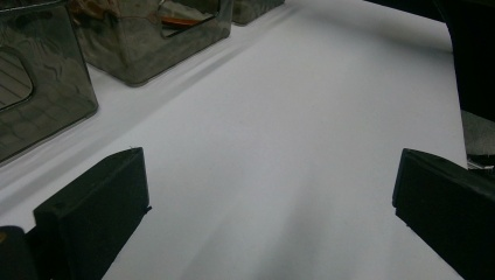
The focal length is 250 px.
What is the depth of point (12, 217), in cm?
12.9
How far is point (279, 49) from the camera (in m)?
0.302
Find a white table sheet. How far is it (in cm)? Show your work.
Position in the image: (292, 117)
Endpoints: (47, 139), (462, 139)
Apparent span = 462 - 47 = 415 px
Physical span ≈ 33.5 cm
Depth = focal length * physical span / apparent span = 250 * 33.5 / 415 = 20.2 cm
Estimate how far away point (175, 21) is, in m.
0.300
